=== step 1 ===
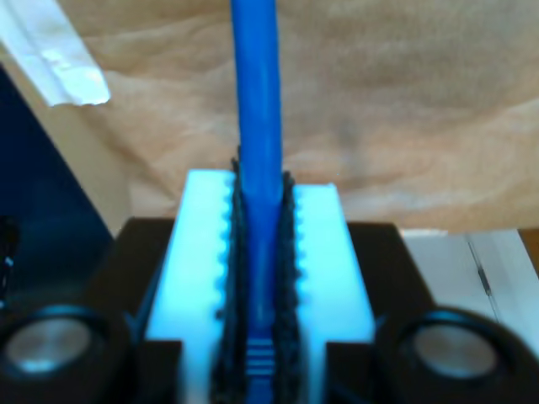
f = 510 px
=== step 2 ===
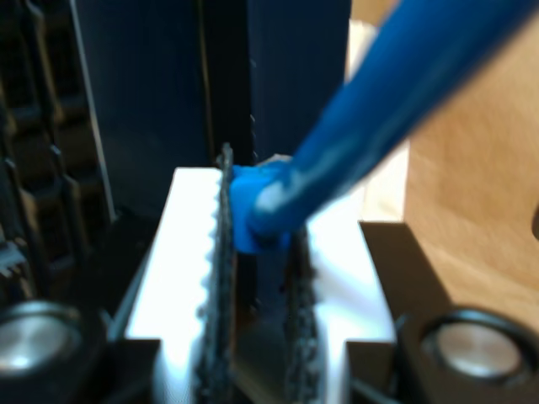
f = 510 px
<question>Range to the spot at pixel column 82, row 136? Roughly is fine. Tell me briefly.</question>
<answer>Maybe 0.31 m.</answer>
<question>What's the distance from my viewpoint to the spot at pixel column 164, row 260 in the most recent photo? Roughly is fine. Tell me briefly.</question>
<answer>The depth is 0.08 m.</answer>
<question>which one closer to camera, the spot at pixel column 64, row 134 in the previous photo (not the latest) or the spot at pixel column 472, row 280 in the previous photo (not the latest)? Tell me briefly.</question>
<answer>The spot at pixel column 64, row 134 in the previous photo (not the latest) sits closer.</answer>
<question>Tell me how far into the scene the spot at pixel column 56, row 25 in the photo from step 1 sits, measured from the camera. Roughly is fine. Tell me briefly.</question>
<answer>Depth: 0.28 m.</answer>
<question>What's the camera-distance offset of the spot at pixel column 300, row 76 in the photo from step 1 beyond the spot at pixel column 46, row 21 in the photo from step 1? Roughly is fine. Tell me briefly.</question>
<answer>My estimate is 0.06 m.</answer>
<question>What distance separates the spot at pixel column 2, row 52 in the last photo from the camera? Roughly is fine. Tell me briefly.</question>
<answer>Its depth is about 0.26 m.</answer>
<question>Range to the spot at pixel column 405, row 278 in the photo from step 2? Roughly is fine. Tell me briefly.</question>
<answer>The depth is 0.08 m.</answer>
